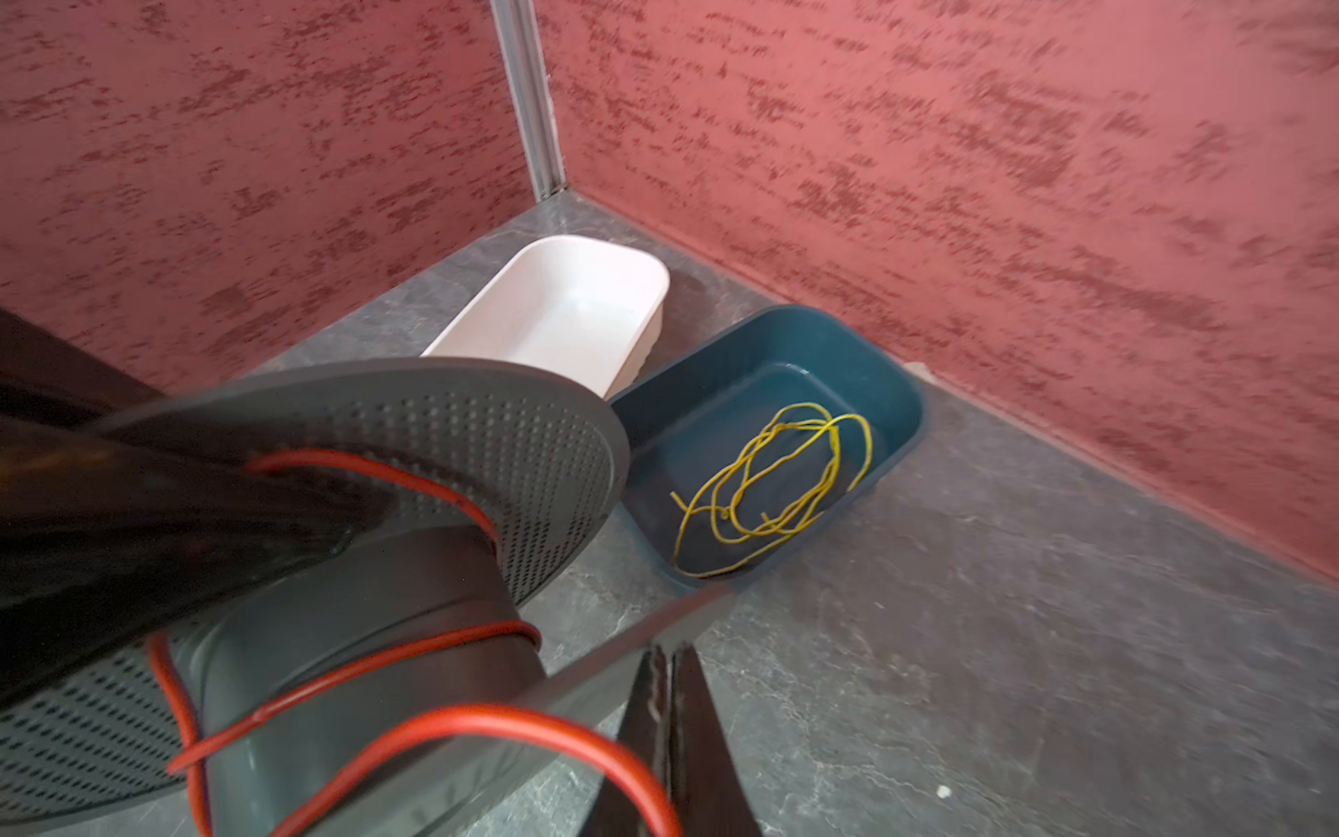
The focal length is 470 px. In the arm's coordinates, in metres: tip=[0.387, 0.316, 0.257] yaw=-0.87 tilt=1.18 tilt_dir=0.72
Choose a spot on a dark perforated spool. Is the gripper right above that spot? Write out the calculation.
Dark perforated spool: pixel (495, 428)
Where the gripper would land: (677, 785)
Error right in the picture ~ -0.041 m
Error up in the picture ~ 0.053 m
Picture right, in the arm's axes = (cos(yaw), sin(yaw)) = (cos(-0.87), sin(-0.87)) = (0.645, -0.764)
Picture up, in the arm's axes = (-sin(yaw), cos(yaw)) = (0.764, 0.645)
Move = error right * picture right + error up * picture up = -0.041 * (0.645, -0.764) + 0.053 * (0.764, 0.645) = (0.014, 0.066) m
New position = tip + move = (0.387, 0.316) + (0.014, 0.066) = (0.401, 0.382) m
Length of the move = sqrt(0.014**2 + 0.066**2) = 0.067 m
Lined up (within 0.02 m)? 0.067 >= 0.02, so no
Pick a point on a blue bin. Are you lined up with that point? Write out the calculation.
Blue bin: pixel (788, 356)
Where the gripper would land: (677, 785)
Error right in the picture ~ 0.115 m
Error up in the picture ~ 0.302 m
Picture right, in the arm's axes = (cos(yaw), sin(yaw)) = (cos(-0.87), sin(-0.87)) = (0.645, -0.764)
Picture up, in the arm's axes = (-sin(yaw), cos(yaw)) = (0.764, 0.645)
Move = error right * picture right + error up * picture up = 0.115 * (0.645, -0.764) + 0.302 * (0.764, 0.645) = (0.305, 0.107) m
New position = tip + move = (0.387, 0.316) + (0.305, 0.107) = (0.692, 0.423) m
Length of the move = sqrt(0.305**2 + 0.107**2) = 0.323 m
Lined up (within 0.02 m)? 0.323 >= 0.02, so no
